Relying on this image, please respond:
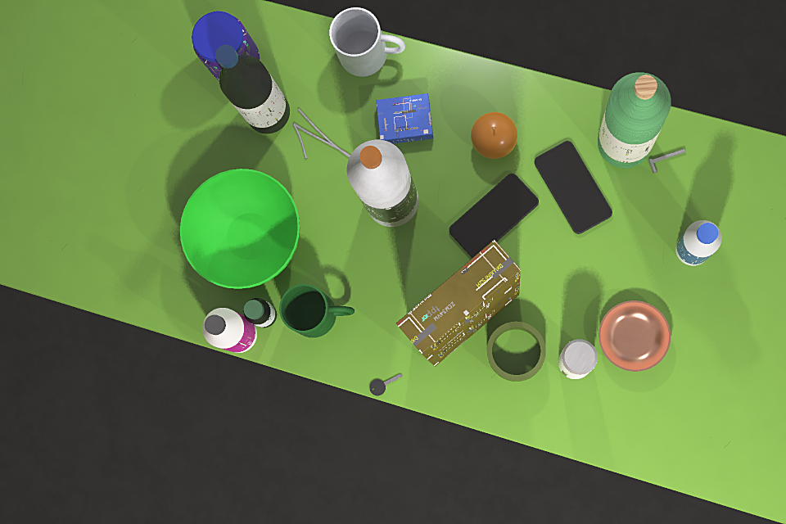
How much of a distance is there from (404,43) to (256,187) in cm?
33.9

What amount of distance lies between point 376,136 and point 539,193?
289 mm

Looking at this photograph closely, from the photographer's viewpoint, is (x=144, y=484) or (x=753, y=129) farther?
(x=144, y=484)

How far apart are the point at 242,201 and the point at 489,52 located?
40.65 inches

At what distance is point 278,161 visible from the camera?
6.494ft

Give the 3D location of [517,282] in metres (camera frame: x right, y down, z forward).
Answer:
(0.183, 0.029, 1.728)

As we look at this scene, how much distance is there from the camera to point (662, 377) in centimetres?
186.4

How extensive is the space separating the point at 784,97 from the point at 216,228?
144.1 centimetres

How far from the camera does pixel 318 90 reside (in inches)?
78.40

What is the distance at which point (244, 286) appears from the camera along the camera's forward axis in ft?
6.203

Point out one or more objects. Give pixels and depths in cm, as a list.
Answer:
- can (577, 359): 174.9 cm
- bottle (252, 91): 179.0 cm

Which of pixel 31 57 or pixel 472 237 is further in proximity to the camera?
pixel 31 57

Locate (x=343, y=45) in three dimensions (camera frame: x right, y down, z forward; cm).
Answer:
(-8.4, -36.7, 199.5)

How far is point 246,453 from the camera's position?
8.868 feet

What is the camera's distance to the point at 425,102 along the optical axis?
1.939 meters

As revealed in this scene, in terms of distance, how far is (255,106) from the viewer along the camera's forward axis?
6.014 feet

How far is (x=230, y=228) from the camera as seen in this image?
1.966 metres

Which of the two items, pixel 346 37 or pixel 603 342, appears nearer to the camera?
pixel 603 342
